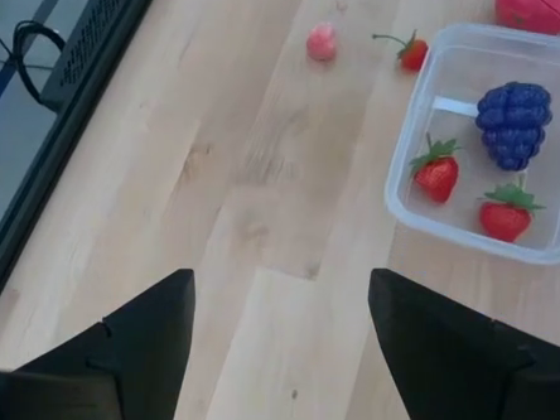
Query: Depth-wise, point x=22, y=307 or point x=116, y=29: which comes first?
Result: point x=22, y=307
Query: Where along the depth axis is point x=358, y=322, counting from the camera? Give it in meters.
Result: 0.307 metres
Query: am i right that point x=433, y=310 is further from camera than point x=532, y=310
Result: no
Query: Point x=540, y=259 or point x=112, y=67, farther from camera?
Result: point x=112, y=67
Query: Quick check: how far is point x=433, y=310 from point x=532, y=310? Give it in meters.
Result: 0.273 metres
